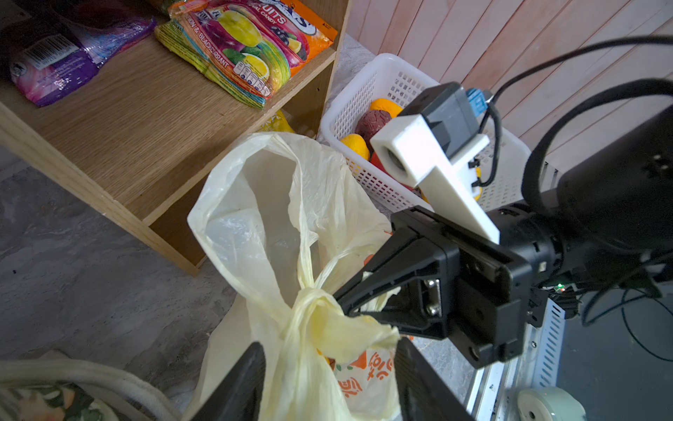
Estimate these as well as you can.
Prompt: A robot must reject the incorrect claim about distance to the camera. Which does it reject: the yellow toy fruit located at (356, 139) is nearer or the multicoloured candy packet located at (249, 42) is nearer?
Response: the yellow toy fruit is nearer

Prompt: Pulling a string tight with the multicoloured candy packet located at (249, 42) as the anchor and the yellow toy fruit located at (356, 139) as the far end, which way does it stretch in the image, right or left?
Response: right

Prompt: From the viewpoint of someone looking back toward the camera, is the multicoloured candy packet located at (249, 42) right of the yellow toy fruit located at (356, 139)?
Response: yes

